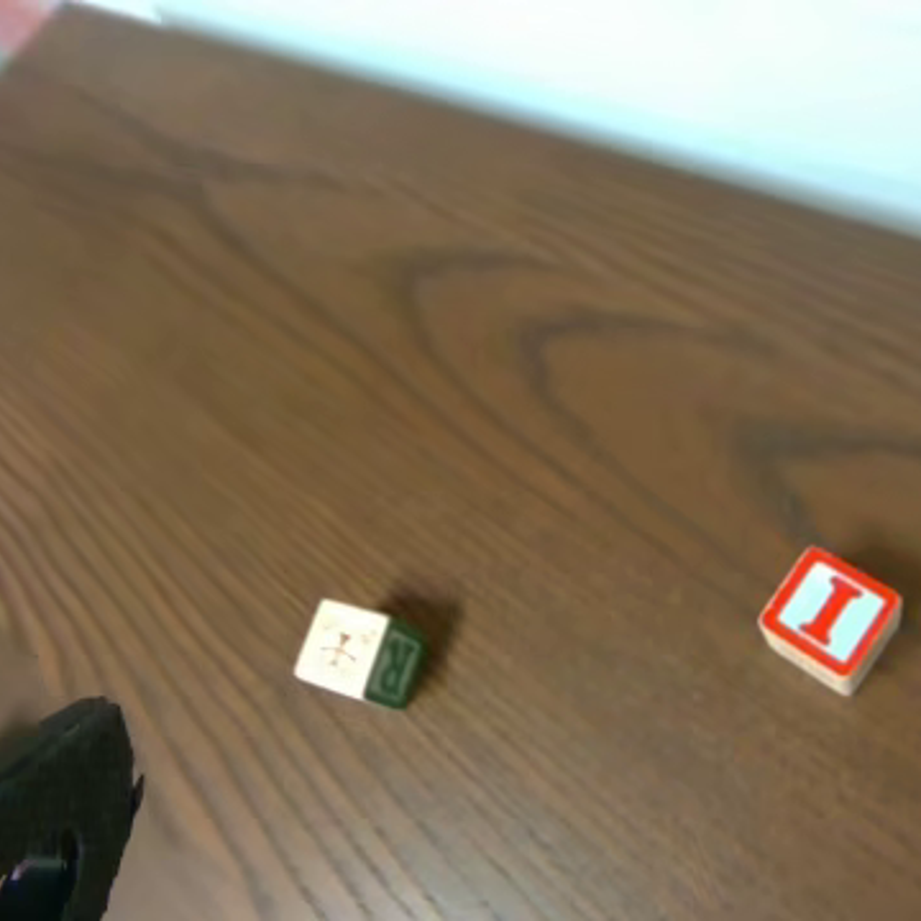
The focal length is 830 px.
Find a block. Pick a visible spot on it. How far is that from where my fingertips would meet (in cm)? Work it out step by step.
Where the fingertips would meet: pixel (520, 762), depth: about 9.5 cm
Block: pixel (827, 622), depth: about 24.2 cm
Ahead = object depth - fingertip depth = 24.2 - 9.5 = 14.7 cm
Right of the fingertips: about 8.9 cm
Down from the fingertips: about 1.4 cm
Distance = sqrt(ahead^2 + right^2 + down^2) = sqrt(14.7^2 + 8.9^2 + 1.4^2) = 17.2 cm
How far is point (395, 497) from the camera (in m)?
0.354
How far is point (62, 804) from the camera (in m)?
0.082
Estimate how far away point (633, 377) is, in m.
0.336
